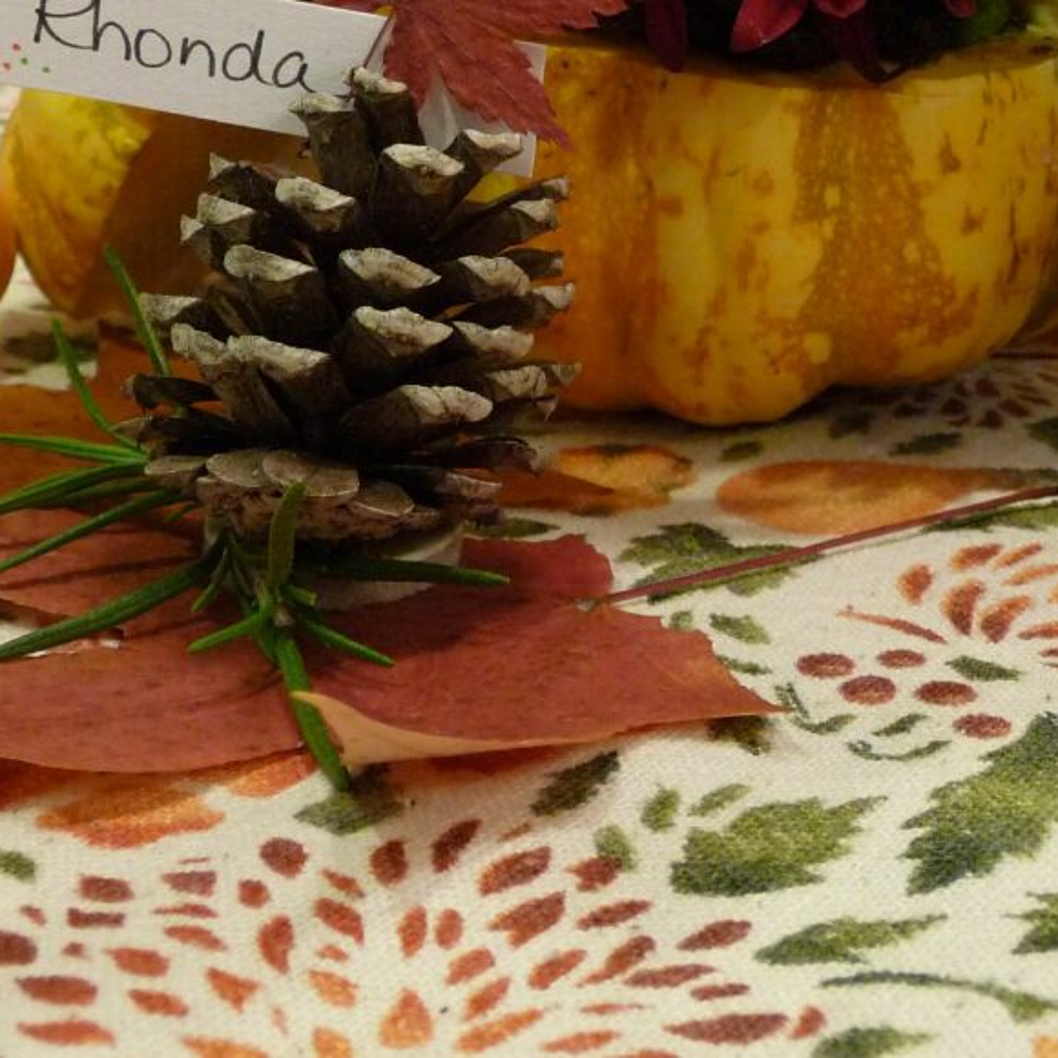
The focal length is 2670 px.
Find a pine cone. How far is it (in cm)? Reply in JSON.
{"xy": [356, 329], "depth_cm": 31.3}
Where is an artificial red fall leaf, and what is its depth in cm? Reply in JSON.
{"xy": [367, 710], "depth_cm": 31.0}
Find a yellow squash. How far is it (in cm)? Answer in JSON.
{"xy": [847, 208], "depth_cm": 38.1}
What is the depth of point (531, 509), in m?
0.377
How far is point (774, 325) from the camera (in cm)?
38.6
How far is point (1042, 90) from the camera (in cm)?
38.9
